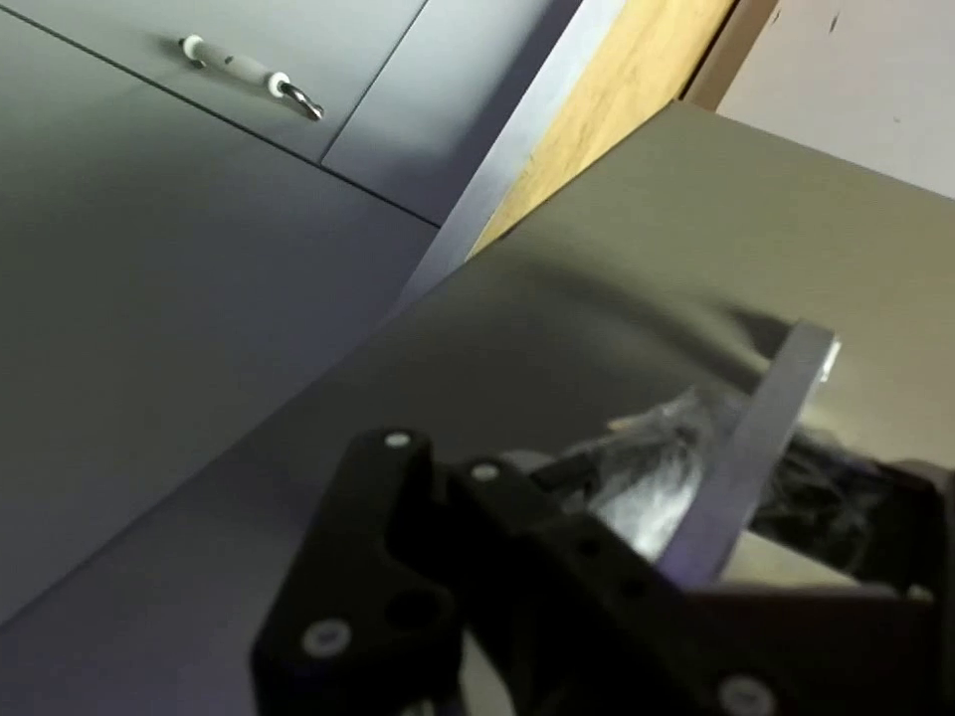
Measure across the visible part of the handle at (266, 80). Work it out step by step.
Actual size ≈ 12.0 cm
Edge pixels: (179, 41), (319, 105)
Size in pixels = sqrt((319 - 179)^2 + (105 - 41)^2) = 154 px
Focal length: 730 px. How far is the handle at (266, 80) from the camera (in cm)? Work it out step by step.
Distance from the camera = focal length * actual size / size in pixels = 730 * 12.0 / 154 = 56.9 cm
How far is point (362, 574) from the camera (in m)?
0.092
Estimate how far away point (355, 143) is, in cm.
51.9
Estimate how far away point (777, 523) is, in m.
0.140
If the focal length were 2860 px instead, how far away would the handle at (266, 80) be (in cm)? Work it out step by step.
Distance from the camera = focal length * actual size / size in pixels = 2860 * 12.0 / 154 = 222.9 cm
